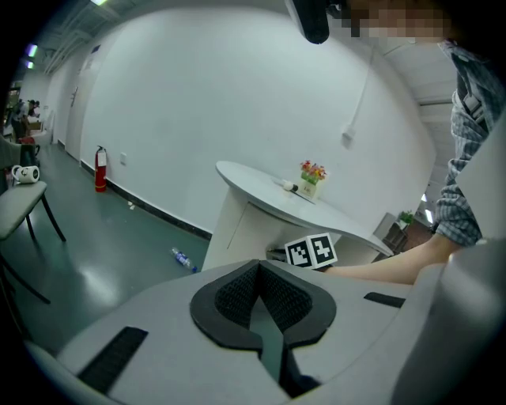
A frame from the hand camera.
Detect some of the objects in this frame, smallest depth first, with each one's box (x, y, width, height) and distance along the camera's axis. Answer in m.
white cube with markers: [285, 233, 53, 37], 0.197 m
green potted plant: [299, 161, 29, 39], 0.591 m
flower pot: [297, 172, 25, 29], 0.626 m
clear plastic bottle: [171, 248, 27, 25], 0.708 m

